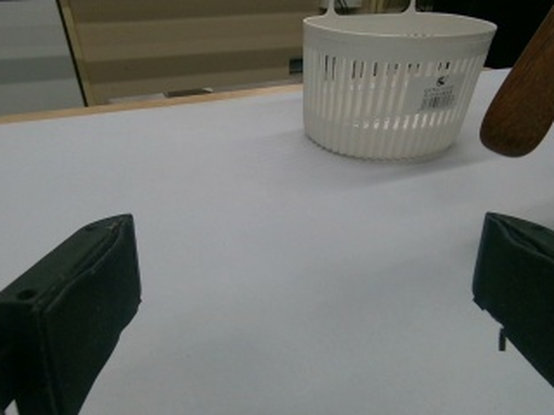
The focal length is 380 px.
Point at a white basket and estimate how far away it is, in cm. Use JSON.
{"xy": [393, 64], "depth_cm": 27.1}
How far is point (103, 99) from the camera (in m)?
1.37
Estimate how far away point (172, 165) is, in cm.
31.7
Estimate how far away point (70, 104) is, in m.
1.30
